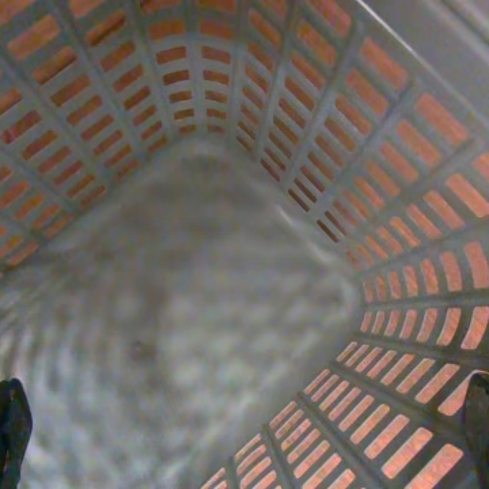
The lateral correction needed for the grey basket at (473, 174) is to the right.
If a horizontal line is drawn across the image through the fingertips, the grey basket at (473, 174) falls above it.
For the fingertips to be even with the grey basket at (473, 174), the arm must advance 11.6 cm.
